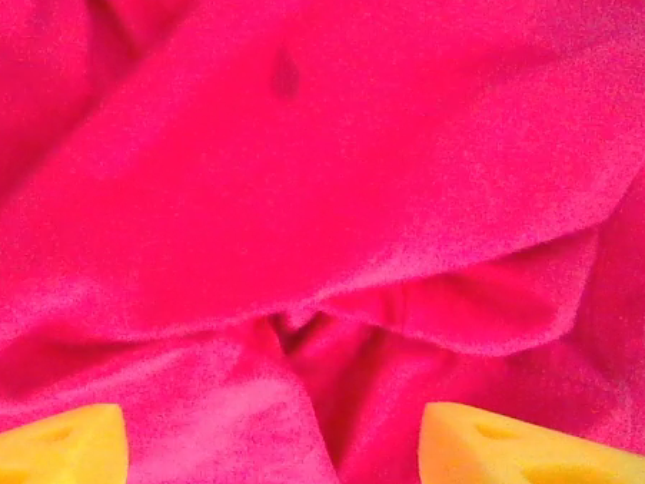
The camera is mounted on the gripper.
In the wrist view, the vertical jog that puts the tool tip in line with the red cloth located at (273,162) is 7 mm up.
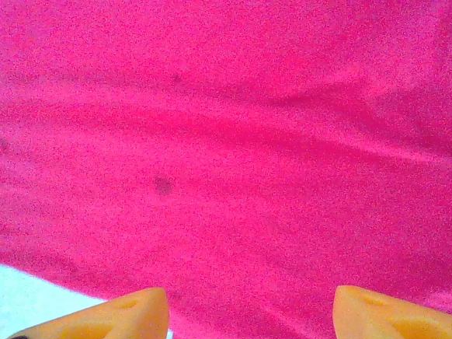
In the wrist view, the vertical jog that puts the tool tip in line with the red cloth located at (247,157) is 2 mm up.
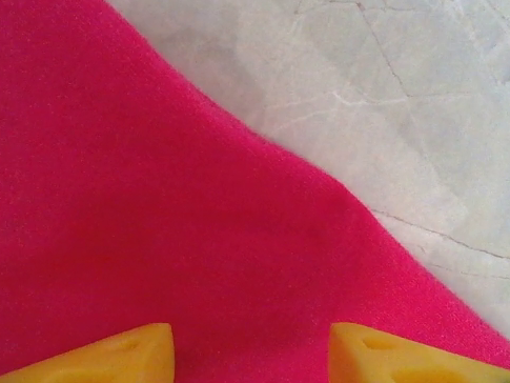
In the wrist view, the vertical jog that puts the tool tip in line with the red cloth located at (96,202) is 32 mm up.
